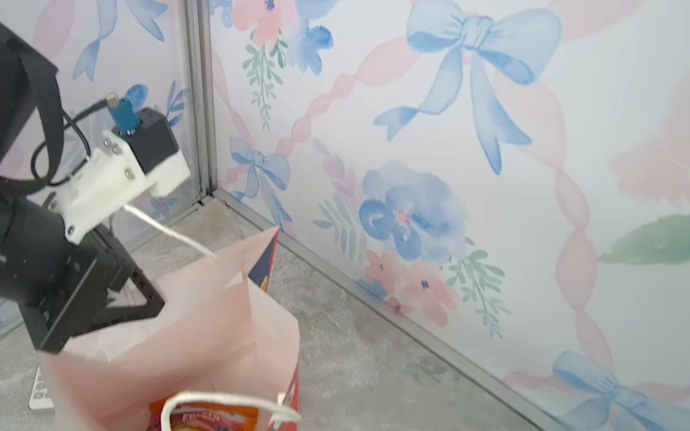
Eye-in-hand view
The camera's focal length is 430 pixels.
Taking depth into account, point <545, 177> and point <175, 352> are 40.9 centimeters apart.
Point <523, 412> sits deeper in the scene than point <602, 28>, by 18.6 centimeters.
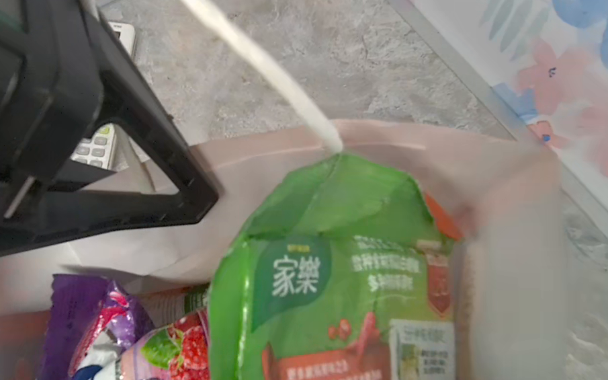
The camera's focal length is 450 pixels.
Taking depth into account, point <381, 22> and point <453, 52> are 9.1 centimeters apart.
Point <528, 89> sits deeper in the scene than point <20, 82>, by 45.4 centimeters.
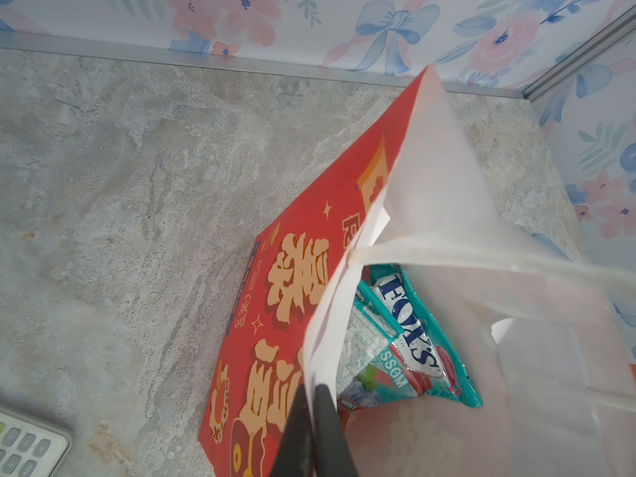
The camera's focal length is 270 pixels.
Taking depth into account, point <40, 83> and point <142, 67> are 10.2 centimeters apart.
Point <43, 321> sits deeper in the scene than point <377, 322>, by 3.9 centimeters.
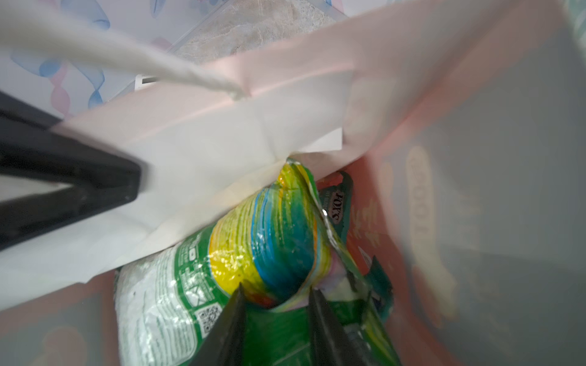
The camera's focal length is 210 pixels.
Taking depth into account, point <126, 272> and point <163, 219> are 4.3 centimeters apart.
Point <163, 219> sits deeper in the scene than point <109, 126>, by 3.2 centimeters.
